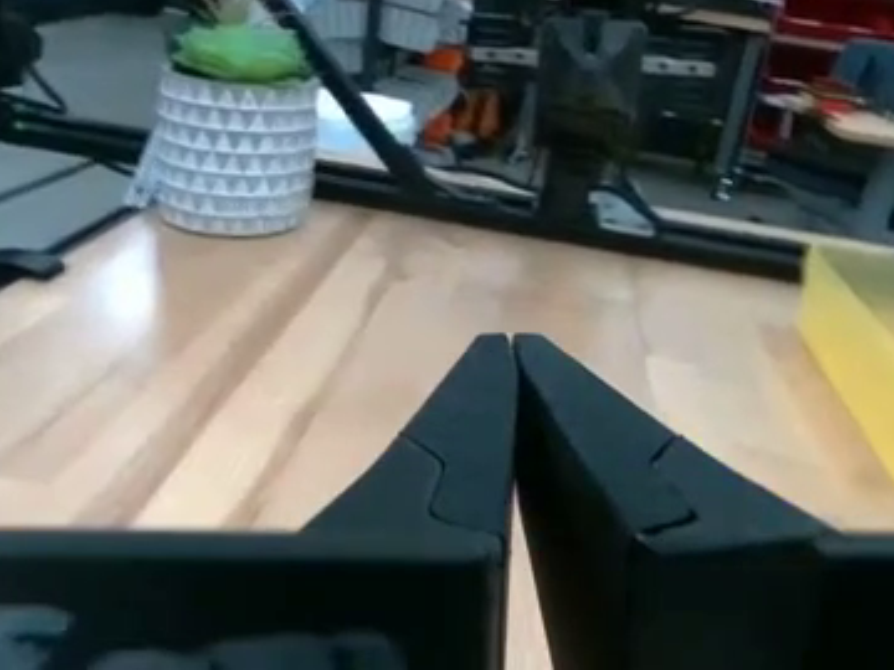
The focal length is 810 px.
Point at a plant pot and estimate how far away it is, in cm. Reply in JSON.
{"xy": [222, 177], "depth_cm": 63.2}
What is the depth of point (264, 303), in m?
0.55
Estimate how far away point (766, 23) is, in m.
4.08
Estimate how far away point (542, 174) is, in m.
0.77
